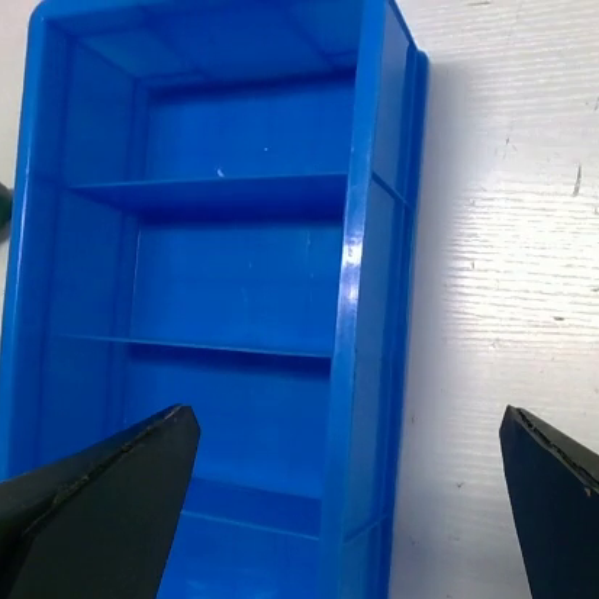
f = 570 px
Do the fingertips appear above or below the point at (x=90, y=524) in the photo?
above
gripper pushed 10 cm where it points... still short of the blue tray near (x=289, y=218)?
yes
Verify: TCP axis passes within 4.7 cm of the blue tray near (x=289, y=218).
no
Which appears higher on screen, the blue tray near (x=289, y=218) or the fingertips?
the blue tray near (x=289, y=218)
